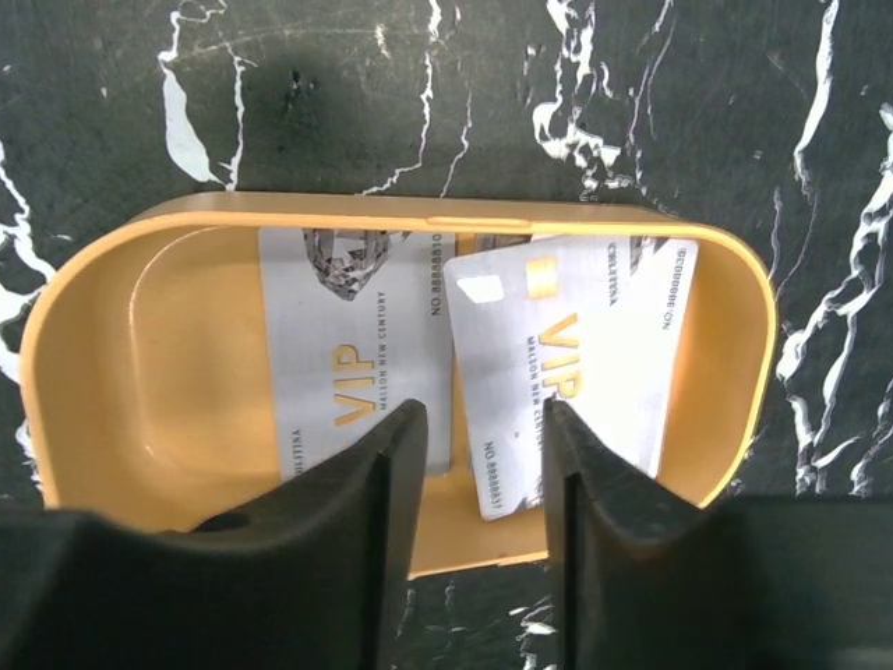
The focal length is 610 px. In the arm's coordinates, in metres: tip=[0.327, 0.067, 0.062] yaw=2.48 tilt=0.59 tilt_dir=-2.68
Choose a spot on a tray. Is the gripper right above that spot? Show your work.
Tray: pixel (147, 394)
Going straight down, the gripper lands at: (459, 377)
Error right in the picture ≈ -0.083 m
Error up in the picture ≈ -0.003 m
Picture right, in the arm's axes = (cos(yaw), sin(yaw)) = (cos(2.48), sin(2.48)) = (-0.789, 0.614)
Picture up, in the arm's axes = (-sin(yaw), cos(yaw)) = (-0.614, -0.789)
Move = error right * picture right + error up * picture up = -0.083 * (-0.789, 0.614) + (-0.003) * (-0.614, -0.789) = (0.067, -0.049) m
Goal = tip + move = (0.327, 0.067) + (0.067, -0.049) = (0.394, 0.018) m
Length of the move = sqrt(0.067^2 + (-0.049)^2) = 0.083 m
Lined up (within 0.02 m)? 0.083 >= 0.02, so no
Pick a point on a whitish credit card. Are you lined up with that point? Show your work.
Whitish credit card: pixel (356, 317)
Going straight down, the gripper lands at: (459, 377)
Error right in the picture ≈ -0.026 m
Error up in the picture ≈ 0.014 m
Picture right, in the arm's axes = (cos(yaw), sin(yaw)) = (cos(2.48), sin(2.48)) = (-0.789, 0.614)
Picture up, in the arm's axes = (-sin(yaw), cos(yaw)) = (-0.614, -0.789)
Move = error right * picture right + error up * picture up = -0.026 * (-0.789, 0.614) + 0.014 * (-0.614, -0.789) = (0.012, -0.027) m
Goal = tip + move = (0.327, 0.067) + (0.012, -0.027) = (0.339, 0.040) m
Length of the move = sqrt(0.012^2 + (-0.027)^2) = 0.030 m
Lined up (within 0.02 m)? 0.030 >= 0.02, so no
